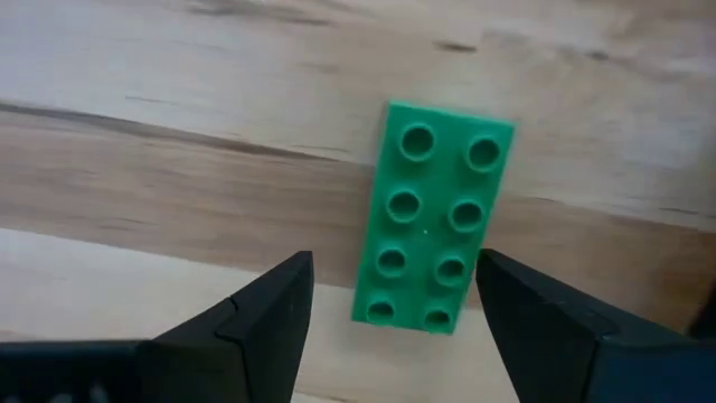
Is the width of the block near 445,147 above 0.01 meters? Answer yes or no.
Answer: yes
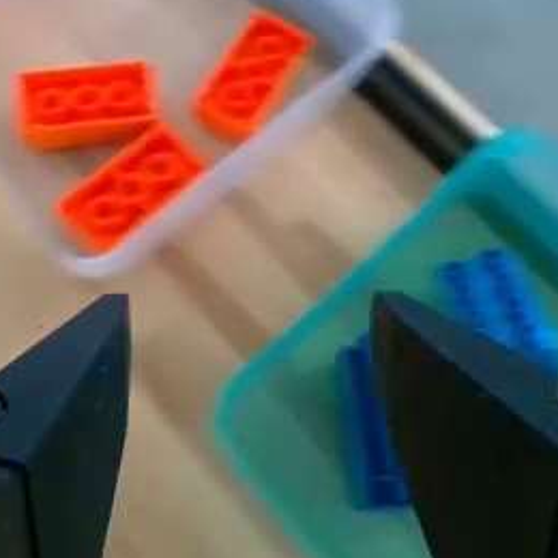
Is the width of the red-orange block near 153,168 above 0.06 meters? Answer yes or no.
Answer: no
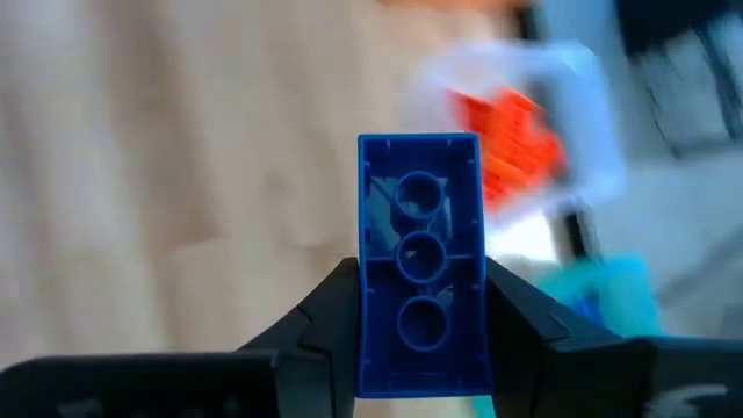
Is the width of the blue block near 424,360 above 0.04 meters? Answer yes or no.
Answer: no
